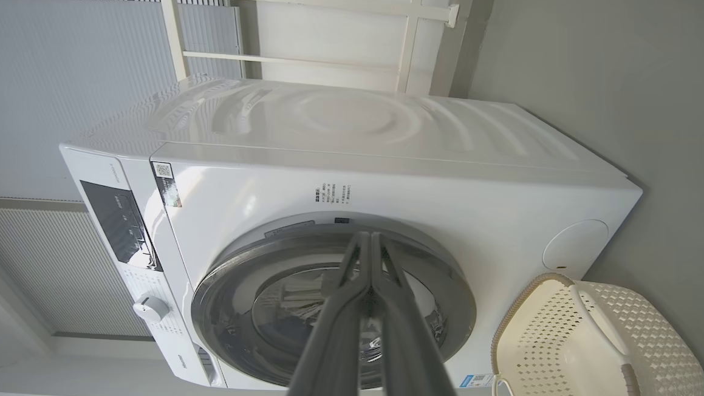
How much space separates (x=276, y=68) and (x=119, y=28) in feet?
1.727

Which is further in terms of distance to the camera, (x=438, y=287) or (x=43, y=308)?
(x=43, y=308)

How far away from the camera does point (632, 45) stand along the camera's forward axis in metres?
0.429

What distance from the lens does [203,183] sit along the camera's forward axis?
1.240 feet

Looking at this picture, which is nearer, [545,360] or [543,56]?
[545,360]

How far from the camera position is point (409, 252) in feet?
1.254

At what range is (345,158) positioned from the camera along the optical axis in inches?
15.54

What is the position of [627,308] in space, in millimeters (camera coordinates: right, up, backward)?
(350, -142, -355)

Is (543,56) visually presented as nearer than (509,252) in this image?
No

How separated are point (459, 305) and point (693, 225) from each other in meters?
0.315

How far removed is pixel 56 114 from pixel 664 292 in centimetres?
179.5

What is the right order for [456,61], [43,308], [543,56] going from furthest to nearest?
[43,308] > [456,61] > [543,56]

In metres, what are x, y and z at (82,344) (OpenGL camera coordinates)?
(-1.616, -0.877, -1.763)

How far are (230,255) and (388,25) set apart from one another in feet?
3.067

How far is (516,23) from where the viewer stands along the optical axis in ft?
2.472

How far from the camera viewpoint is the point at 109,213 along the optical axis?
1.344 feet

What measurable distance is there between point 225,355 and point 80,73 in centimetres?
117.8

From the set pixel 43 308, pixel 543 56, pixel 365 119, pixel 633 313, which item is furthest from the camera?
pixel 43 308

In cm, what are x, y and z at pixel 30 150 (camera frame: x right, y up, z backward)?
(-133.5, 19.5, -120.0)

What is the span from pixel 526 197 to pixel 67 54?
1471 millimetres

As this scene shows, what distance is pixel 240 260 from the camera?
1.300 ft

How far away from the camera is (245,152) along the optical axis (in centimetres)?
39.1

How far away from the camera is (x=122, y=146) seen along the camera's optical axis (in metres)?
0.382
